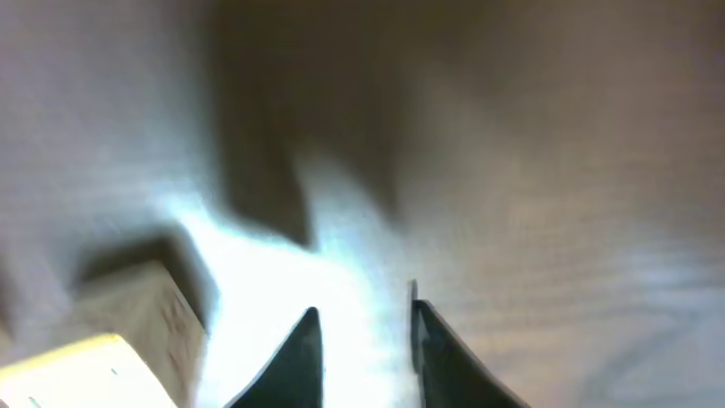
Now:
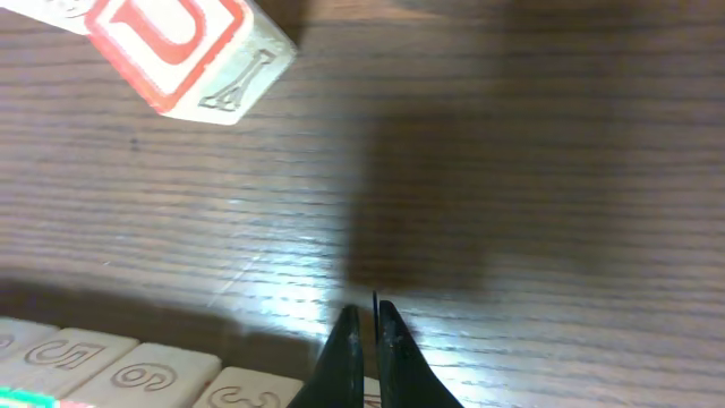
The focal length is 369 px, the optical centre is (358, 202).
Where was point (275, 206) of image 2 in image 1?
out of view
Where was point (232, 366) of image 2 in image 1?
out of view
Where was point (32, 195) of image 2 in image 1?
out of view
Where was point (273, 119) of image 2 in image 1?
out of view
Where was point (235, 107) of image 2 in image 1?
out of view
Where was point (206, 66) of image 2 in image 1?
out of view
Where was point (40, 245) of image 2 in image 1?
out of view
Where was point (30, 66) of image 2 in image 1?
out of view
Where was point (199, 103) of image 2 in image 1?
out of view
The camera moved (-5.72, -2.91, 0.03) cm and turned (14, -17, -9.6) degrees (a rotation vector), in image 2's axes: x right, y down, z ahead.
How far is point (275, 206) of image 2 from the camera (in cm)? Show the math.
Match in image 1: out of view, so can't triangulate
Estimated depth ~ 11.2 cm
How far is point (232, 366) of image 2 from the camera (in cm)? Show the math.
Match in image 1: out of view, so can't triangulate
Estimated depth ~ 12.2 cm
